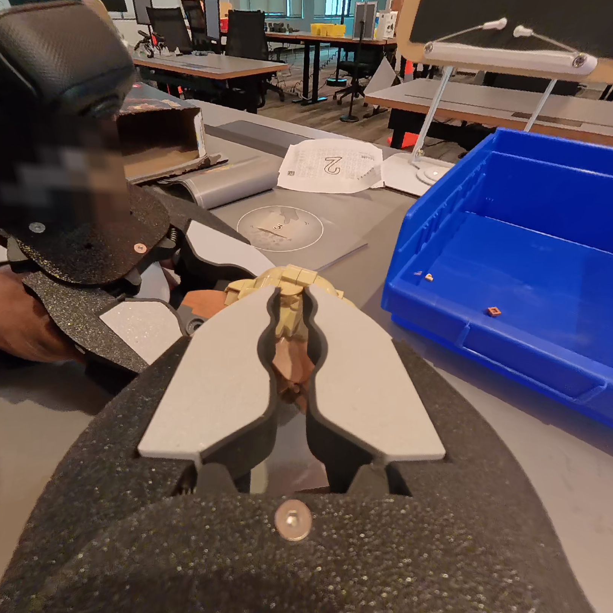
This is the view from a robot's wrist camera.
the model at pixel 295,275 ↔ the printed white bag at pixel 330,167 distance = 427 mm.
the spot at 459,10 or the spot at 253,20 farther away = The spot at 253,20.
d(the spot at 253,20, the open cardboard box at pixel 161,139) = 3144 mm.
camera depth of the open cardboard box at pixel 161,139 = 580 mm.
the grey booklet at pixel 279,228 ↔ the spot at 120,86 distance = 283 mm.
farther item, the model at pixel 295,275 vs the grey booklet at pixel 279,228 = The grey booklet.
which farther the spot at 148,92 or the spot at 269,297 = The spot at 148,92.
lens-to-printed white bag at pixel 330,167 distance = 513 mm.
